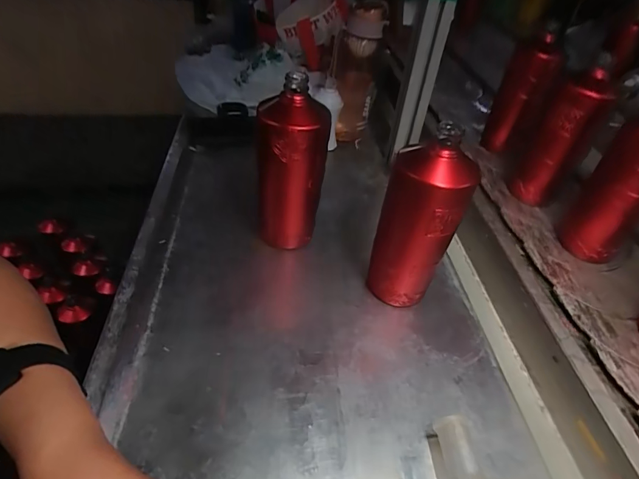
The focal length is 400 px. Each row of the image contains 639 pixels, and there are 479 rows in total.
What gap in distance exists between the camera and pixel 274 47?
0.799 metres

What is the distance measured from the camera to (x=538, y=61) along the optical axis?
0.697m

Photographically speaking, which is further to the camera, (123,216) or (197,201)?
(123,216)

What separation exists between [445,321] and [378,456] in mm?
186

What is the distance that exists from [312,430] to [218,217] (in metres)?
0.329

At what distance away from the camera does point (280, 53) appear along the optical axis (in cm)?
85.8

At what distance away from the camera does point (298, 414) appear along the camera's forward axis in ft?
1.226

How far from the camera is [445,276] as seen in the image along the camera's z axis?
0.535m

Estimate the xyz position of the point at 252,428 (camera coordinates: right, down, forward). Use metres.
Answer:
(-0.060, 0.171, 0.358)

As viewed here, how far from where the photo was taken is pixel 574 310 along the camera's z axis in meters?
0.472

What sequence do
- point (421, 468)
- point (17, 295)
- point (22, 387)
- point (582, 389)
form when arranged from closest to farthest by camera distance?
point (22, 387), point (17, 295), point (421, 468), point (582, 389)

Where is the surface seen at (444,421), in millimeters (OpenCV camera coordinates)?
(111, 162, 351)

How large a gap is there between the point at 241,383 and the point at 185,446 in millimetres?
72

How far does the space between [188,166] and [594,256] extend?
2.055 ft

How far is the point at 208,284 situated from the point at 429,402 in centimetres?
28.1

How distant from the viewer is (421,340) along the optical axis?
1.489 ft

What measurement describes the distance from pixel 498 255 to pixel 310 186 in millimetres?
302

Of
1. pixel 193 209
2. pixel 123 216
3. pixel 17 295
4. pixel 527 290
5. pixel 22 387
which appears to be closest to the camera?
pixel 22 387

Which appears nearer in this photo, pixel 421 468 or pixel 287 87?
pixel 421 468

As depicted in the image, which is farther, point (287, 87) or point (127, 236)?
point (127, 236)

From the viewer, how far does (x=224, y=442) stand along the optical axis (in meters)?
0.346

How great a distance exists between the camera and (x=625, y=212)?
0.500 meters

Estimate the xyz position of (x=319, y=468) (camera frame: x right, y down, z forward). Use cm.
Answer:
(0.0, 19.8, 34.1)
